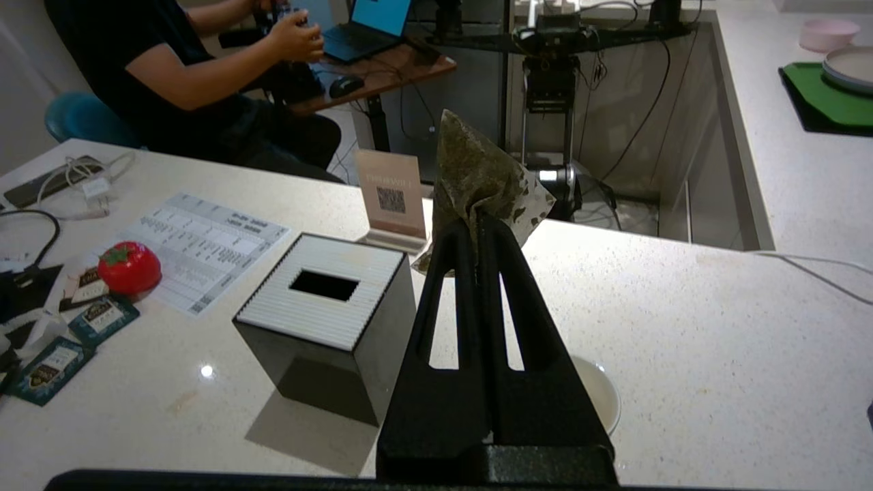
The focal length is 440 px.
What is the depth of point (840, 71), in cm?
86.2
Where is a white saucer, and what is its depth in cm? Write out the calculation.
Position in the image: (599, 388)
Opposite edges: (586, 359), (617, 423)
Size in pixels = √((617 - 586)² + (423 - 359)²) = 71 px
Real size ≈ 6.4 cm
Distance = focal length × real size / size in pixels = 440 × 6.4 / 71 = 39.7 cm
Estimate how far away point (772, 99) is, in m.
0.905
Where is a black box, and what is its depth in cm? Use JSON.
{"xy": [327, 321], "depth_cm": 41.5}
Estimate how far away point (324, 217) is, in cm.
78.2
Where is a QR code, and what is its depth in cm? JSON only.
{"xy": [389, 198], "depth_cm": 65.5}
